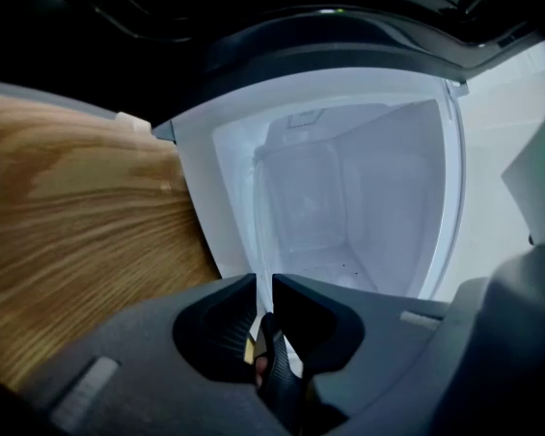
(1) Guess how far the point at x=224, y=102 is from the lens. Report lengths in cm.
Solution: 6.1 centimetres.
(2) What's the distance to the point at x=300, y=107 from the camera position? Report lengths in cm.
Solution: 7.0 centimetres.
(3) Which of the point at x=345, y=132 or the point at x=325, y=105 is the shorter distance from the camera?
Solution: The point at x=325, y=105.
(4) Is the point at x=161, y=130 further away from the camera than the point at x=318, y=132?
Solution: No.
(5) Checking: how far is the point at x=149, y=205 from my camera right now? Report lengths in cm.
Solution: 6.7 centimetres.
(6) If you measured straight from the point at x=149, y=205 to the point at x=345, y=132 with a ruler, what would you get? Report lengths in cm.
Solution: 33.0 centimetres.
